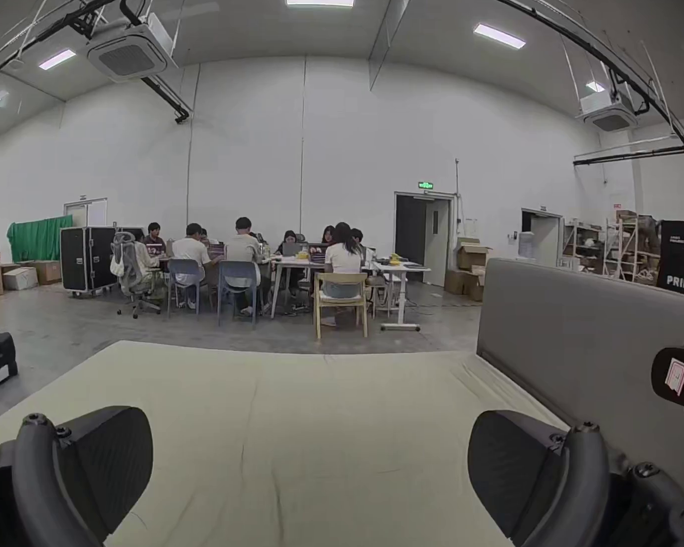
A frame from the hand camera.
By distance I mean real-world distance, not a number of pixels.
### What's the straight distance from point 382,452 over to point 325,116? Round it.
about 21 feet

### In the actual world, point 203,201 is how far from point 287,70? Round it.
about 12 feet

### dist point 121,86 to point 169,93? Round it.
about 8 feet

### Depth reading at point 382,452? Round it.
about 2 feet

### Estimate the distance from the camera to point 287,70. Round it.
about 18 feet

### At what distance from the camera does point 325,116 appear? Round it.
about 19 feet

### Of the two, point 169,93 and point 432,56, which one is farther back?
point 432,56

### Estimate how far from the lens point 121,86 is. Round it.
about 16 feet

